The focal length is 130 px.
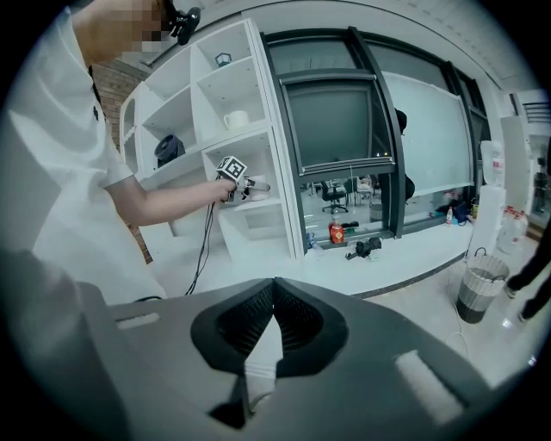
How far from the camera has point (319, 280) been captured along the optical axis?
0.823 meters

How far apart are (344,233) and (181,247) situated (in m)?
1.474

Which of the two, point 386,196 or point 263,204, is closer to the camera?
point 263,204

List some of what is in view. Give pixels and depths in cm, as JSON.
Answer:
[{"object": "mug", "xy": [236, 120], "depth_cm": 42.4}]

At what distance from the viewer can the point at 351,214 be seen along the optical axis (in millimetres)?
1244

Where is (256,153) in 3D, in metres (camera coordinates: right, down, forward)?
(-0.109, -0.366, 0.719)

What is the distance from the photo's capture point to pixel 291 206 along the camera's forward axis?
0.454m

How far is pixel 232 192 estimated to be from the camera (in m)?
0.444

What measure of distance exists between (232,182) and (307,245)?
921 mm

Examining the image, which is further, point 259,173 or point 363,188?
point 363,188

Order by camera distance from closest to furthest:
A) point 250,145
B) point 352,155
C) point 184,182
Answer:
point 250,145
point 184,182
point 352,155

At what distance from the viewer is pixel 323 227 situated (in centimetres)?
131.7

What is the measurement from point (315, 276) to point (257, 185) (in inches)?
29.96

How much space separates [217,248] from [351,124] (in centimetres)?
145.8

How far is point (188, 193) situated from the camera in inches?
13.61

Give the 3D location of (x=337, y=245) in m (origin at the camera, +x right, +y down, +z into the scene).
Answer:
(0.571, 0.274, 1.112)

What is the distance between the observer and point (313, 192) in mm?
1205

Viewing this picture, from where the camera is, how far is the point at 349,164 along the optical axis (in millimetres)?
907
